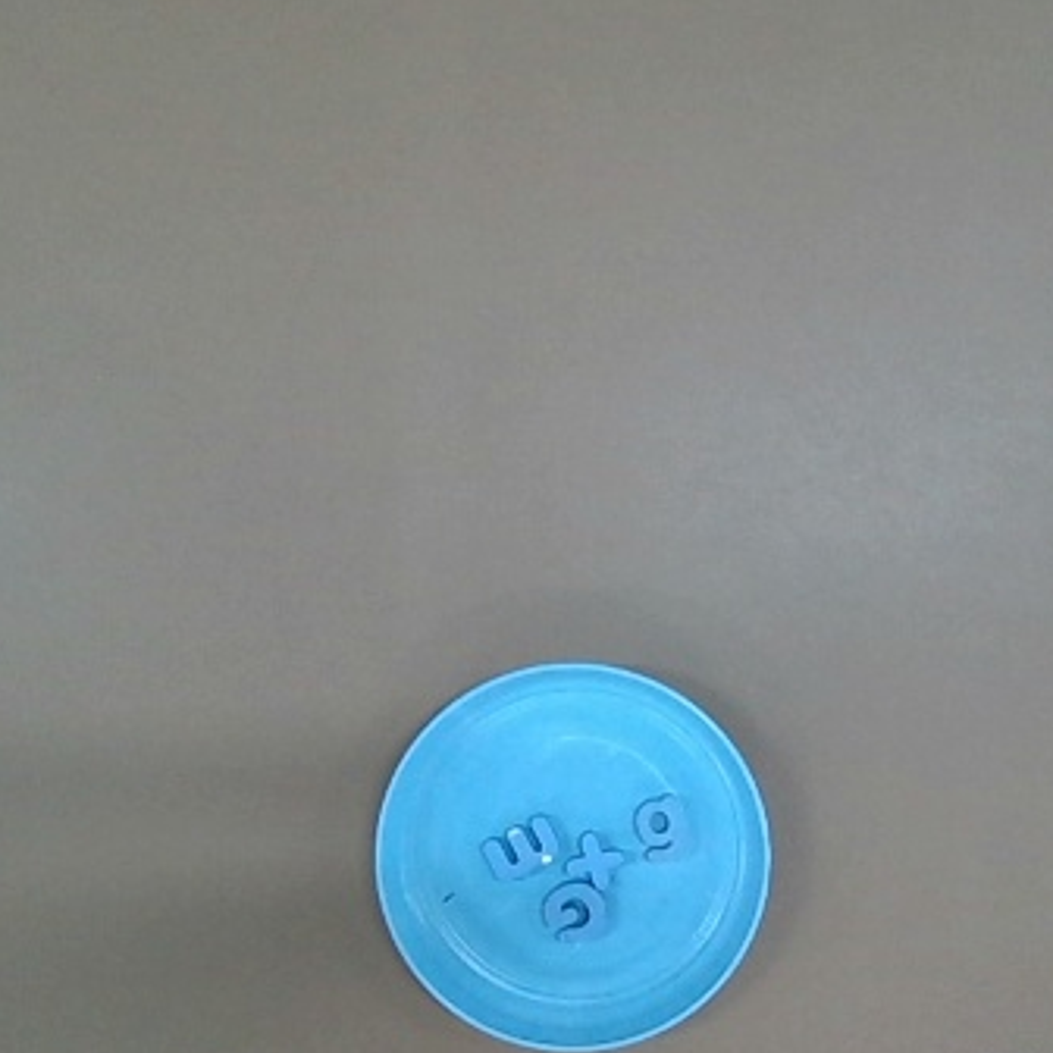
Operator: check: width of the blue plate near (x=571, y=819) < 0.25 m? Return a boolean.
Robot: true
